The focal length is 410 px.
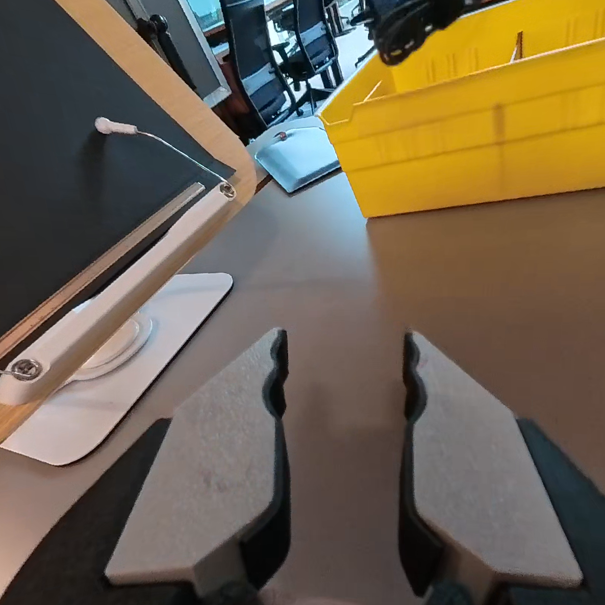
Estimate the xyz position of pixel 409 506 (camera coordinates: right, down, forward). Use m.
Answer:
(0.019, 0.036, 0.066)

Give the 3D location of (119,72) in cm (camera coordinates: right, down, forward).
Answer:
(-13.4, -16.5, 36.2)

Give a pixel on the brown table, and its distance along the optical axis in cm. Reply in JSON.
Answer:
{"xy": [600, 305], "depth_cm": 22.9}

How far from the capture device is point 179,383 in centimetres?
32.9

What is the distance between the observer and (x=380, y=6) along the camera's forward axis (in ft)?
6.50

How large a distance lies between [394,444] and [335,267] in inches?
7.90

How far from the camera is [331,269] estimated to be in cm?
37.9

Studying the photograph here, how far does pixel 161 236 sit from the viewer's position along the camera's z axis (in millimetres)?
313

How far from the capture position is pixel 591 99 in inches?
11.16

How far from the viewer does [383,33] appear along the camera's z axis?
0.40 m

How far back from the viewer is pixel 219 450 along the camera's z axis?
0.272 feet

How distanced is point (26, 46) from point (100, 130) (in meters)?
0.07

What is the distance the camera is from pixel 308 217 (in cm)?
48.9

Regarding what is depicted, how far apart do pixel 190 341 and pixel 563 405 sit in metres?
0.29

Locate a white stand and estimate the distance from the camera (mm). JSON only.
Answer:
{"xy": [154, 348], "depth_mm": 379}
